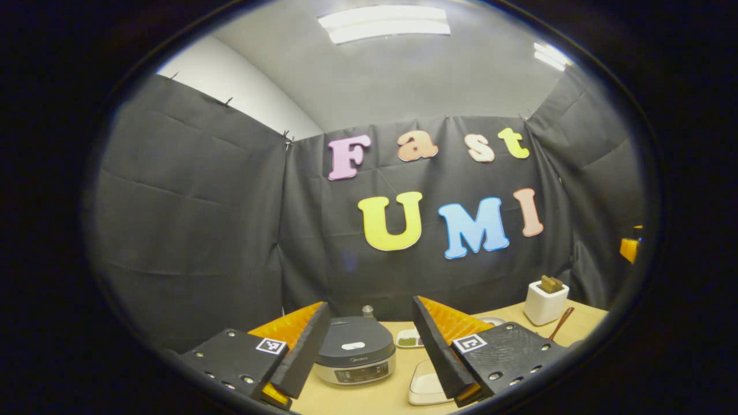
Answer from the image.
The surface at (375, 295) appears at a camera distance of 0.880 m.
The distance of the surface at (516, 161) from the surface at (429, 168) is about 0.639 m.
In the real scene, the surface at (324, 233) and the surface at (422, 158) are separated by 0.776 m, point to point.
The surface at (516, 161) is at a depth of 0.886 m.
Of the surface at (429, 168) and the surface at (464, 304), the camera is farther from the surface at (429, 168).
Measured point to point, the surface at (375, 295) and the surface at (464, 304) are 0.497 m apart.
